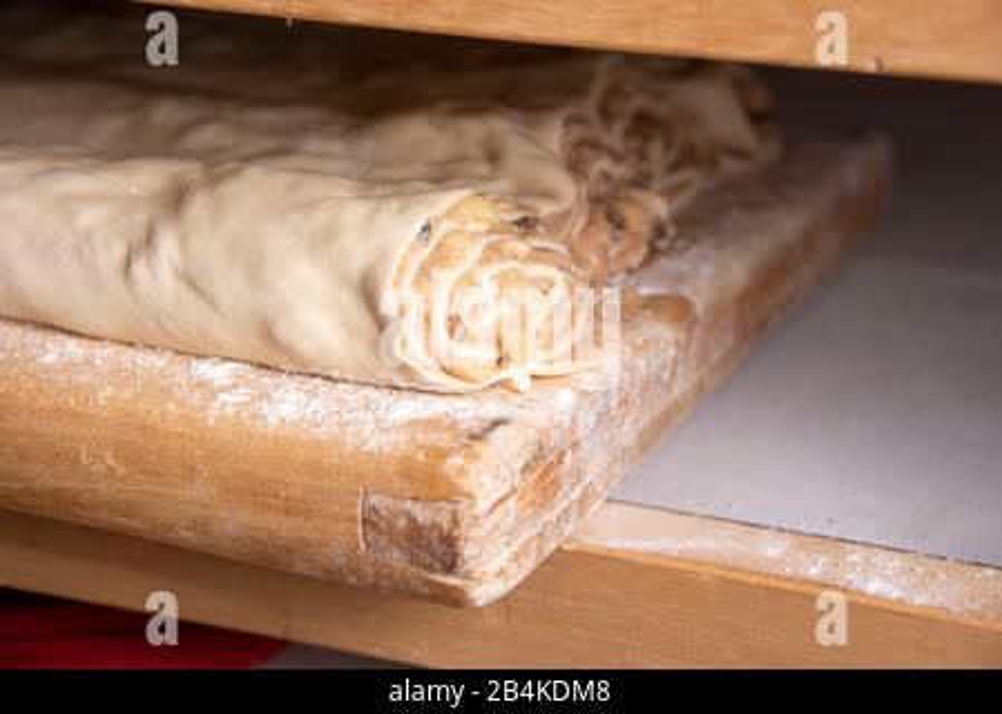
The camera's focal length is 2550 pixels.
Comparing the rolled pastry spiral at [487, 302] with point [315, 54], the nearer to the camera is the rolled pastry spiral at [487, 302].
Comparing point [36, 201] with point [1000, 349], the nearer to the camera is point [36, 201].
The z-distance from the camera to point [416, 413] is 99.6 centimeters.
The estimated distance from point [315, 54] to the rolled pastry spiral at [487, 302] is 30.1 centimeters.
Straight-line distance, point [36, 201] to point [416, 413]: 19.8 centimeters.
